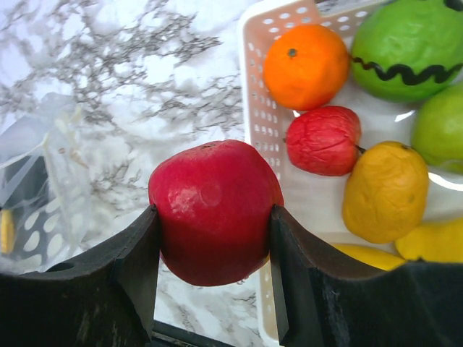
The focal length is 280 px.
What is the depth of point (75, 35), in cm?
46.4
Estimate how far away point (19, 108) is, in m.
0.542
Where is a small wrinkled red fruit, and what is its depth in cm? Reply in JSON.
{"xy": [323, 139], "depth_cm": 23.5}
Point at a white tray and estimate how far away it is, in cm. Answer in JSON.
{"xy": [253, 93], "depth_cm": 25.3}
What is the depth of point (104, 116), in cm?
43.9
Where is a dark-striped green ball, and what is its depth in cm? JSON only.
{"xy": [405, 43], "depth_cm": 19.1}
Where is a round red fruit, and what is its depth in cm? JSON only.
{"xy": [215, 210], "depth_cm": 12.1}
